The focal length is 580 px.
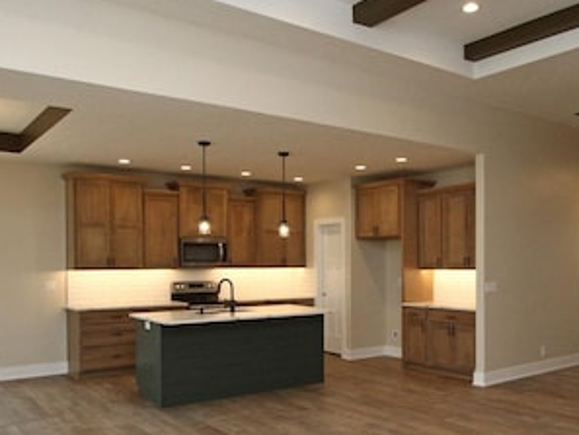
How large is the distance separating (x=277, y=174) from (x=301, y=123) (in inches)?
137

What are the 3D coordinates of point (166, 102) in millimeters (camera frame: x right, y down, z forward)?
(-909, -851, 4545)

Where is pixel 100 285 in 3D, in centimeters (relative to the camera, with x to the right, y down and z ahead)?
(-257, 96, 815)

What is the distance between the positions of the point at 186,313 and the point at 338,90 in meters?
3.04

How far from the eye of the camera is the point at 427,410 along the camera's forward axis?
5.40m

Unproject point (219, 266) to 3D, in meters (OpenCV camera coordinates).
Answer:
(-1.02, 0.75, 8.74)

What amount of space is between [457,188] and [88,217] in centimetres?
475

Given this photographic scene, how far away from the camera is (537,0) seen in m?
4.50

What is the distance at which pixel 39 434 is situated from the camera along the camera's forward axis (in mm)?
4962

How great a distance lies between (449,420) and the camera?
504cm

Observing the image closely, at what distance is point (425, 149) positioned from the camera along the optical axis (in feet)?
21.1

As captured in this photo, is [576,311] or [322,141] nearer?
[322,141]

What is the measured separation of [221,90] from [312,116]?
0.90 m

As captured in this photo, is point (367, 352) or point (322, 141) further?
point (367, 352)

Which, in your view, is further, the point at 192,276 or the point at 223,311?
the point at 192,276

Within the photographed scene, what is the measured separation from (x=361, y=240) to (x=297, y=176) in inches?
54.2

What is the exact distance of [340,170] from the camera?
8145 millimetres

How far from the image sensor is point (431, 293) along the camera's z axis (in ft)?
26.9

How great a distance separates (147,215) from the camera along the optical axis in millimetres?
8190

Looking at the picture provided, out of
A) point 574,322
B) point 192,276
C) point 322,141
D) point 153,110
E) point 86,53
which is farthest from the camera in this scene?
point 192,276

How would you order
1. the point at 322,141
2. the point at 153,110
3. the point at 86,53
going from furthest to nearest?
1. the point at 322,141
2. the point at 153,110
3. the point at 86,53

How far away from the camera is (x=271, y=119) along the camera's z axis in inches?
200

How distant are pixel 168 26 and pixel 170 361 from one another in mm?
3146
